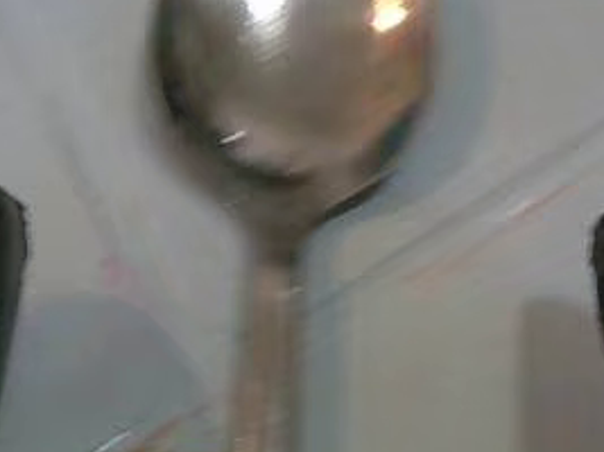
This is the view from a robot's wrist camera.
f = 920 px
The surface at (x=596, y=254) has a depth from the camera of 4.3 in.
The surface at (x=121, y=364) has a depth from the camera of 4.3 in.
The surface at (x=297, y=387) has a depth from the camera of 4.3 in.
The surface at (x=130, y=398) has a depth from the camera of 4.2 in.
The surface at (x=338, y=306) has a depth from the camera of 4.6 in.
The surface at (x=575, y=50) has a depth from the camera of 6.0 in.
